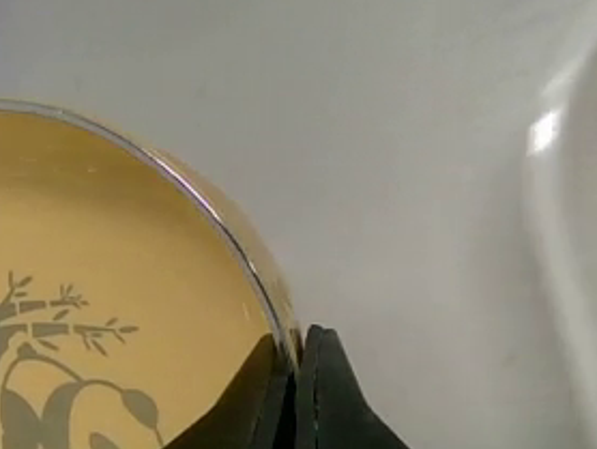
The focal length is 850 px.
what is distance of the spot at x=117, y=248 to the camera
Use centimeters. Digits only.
18.2
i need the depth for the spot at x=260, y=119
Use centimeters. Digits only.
35.3
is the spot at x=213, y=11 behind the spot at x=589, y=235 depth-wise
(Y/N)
Y
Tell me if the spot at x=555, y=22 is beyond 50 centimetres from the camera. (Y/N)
N
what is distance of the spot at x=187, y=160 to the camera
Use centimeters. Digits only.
36.3
